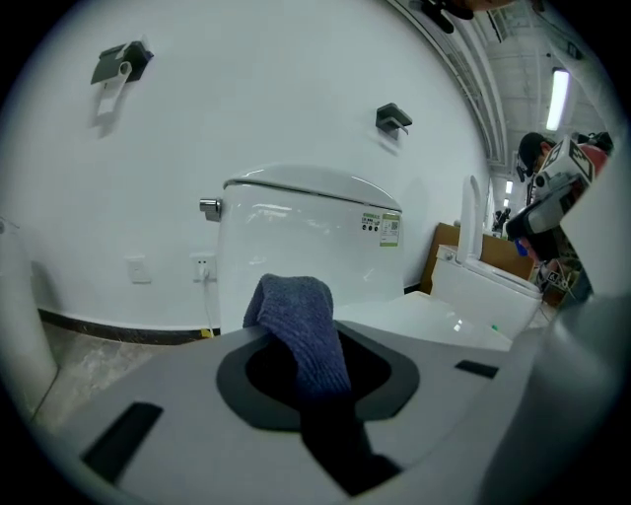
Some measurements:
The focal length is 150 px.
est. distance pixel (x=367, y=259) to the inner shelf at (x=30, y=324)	inner shelf not visible
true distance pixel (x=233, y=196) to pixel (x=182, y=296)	50 cm
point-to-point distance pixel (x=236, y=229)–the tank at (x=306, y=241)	10 cm
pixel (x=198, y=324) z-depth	46 cm
